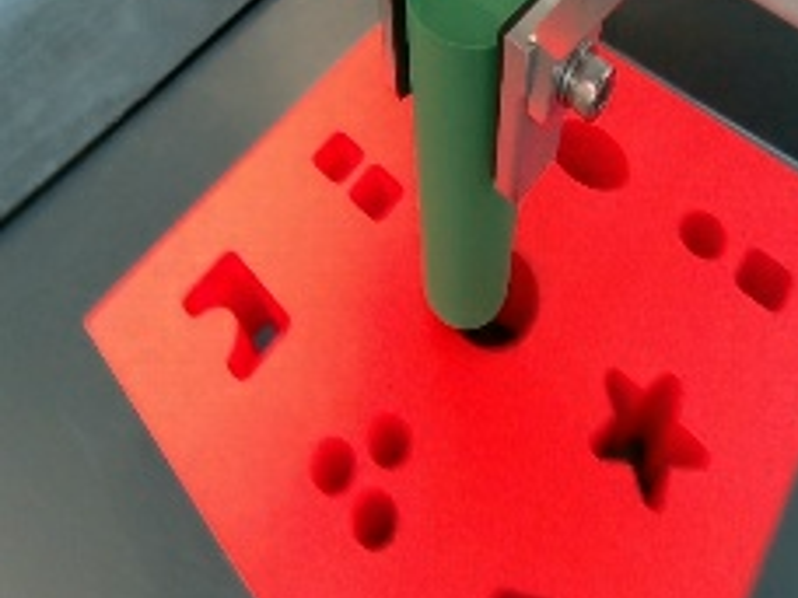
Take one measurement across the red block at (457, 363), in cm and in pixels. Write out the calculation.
Real span ≈ 24.3 cm
Edges: (157, 246), (786, 492)
Span in pixels = √((786 − 157)² + (492 − 246)²) = 675 px
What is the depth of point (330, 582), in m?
0.168
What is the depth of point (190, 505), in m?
0.230
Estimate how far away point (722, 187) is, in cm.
22.5
